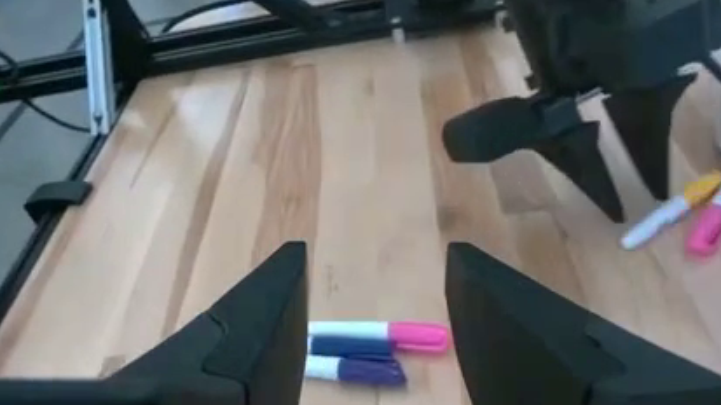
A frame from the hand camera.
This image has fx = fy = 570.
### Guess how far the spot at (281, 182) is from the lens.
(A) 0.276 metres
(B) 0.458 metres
B

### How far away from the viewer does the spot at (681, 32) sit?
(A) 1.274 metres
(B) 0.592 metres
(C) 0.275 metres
C

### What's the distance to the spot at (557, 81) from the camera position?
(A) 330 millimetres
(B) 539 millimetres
A

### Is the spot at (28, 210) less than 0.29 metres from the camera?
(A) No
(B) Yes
A

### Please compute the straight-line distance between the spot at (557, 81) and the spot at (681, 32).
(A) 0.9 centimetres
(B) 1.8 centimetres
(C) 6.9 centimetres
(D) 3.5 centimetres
C

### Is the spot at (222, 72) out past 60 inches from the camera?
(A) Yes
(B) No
B

